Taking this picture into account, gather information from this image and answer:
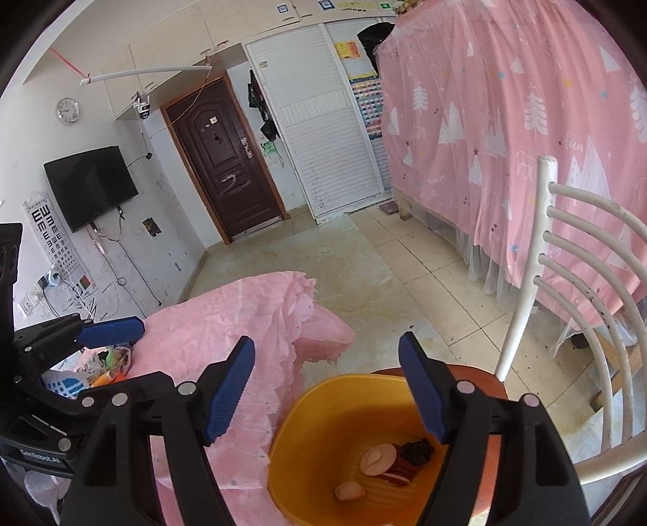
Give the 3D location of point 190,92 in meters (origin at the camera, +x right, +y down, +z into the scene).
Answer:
(-1.542, -2.104, 1.960)

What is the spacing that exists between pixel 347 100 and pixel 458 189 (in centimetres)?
151.9

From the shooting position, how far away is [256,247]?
2593 millimetres

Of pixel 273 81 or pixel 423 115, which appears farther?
pixel 273 81

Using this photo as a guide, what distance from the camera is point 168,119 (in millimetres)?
2058

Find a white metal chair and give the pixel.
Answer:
[574, 283]

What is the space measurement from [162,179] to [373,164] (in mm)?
2390

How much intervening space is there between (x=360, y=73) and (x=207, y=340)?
259.2 centimetres

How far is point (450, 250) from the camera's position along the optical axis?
146.9 centimetres

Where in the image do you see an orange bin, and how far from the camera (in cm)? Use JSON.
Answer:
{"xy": [324, 408], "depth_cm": 33.1}

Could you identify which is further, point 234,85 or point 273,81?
point 234,85

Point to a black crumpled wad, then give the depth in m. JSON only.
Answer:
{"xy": [419, 448], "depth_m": 0.334}

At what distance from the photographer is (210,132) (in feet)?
7.696

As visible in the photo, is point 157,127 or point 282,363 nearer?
point 282,363

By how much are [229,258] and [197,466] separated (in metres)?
2.768

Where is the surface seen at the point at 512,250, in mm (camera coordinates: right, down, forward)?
(766, -101, 791)

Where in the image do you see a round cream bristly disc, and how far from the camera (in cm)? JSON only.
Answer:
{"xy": [378, 458], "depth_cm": 35.8}

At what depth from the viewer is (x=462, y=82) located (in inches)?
29.67

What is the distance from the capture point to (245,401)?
0.202 meters

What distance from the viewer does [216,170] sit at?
2.606 meters

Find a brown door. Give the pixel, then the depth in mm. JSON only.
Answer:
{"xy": [227, 162], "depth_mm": 2581}

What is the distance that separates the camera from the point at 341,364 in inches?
43.43
